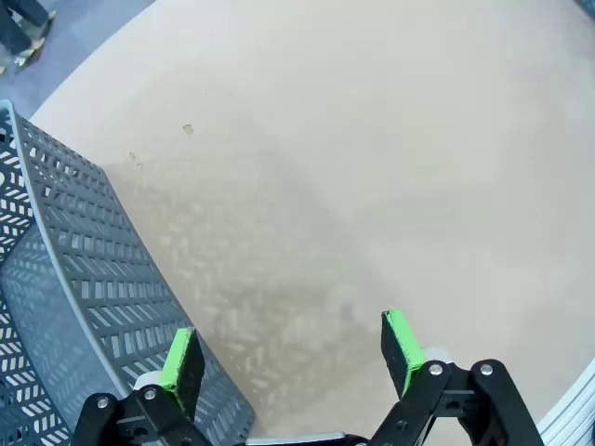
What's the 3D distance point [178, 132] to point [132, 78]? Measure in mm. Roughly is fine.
95 mm
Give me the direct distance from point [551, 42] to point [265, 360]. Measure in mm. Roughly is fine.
435 mm
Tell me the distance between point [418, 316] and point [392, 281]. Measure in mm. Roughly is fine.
34 mm
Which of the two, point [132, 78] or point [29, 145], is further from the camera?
Point [132, 78]
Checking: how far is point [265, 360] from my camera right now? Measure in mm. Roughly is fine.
244 mm
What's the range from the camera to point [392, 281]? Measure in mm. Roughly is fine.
242 mm
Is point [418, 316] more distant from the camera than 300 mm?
No
